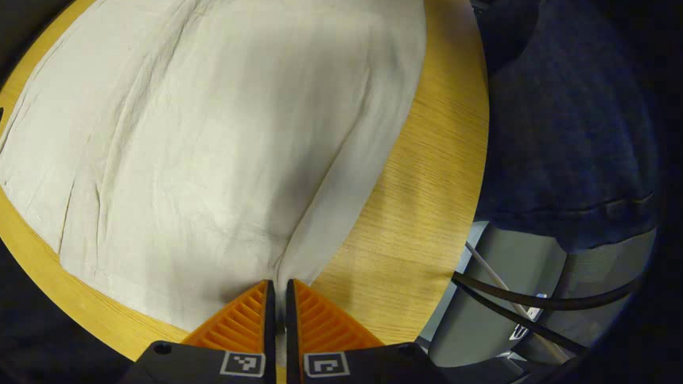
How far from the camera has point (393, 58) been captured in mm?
154

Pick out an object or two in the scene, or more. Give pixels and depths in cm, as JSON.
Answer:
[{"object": "yellow wooden table", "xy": [420, 208], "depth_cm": 15.3}]

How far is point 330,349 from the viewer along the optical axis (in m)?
0.078

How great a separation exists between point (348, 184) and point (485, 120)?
128mm

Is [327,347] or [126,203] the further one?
[126,203]

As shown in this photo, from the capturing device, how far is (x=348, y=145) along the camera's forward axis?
0.142m

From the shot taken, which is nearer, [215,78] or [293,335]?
[293,335]

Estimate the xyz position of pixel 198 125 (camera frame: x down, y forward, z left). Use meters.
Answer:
(-0.045, 0.128, 0.083)

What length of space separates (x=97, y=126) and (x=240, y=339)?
0.187 metres

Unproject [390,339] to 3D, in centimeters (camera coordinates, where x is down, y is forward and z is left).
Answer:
(11.2, 14.5, -4.0)

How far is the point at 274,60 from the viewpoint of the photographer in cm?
14.0

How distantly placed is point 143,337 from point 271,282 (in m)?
0.115

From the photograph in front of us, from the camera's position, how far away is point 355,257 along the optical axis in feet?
0.468

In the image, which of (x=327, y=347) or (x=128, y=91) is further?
(x=128, y=91)

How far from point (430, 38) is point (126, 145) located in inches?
9.74

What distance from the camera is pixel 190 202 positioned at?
0.125 meters

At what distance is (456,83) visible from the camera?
0.545ft

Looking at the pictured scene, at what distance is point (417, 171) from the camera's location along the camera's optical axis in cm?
15.4
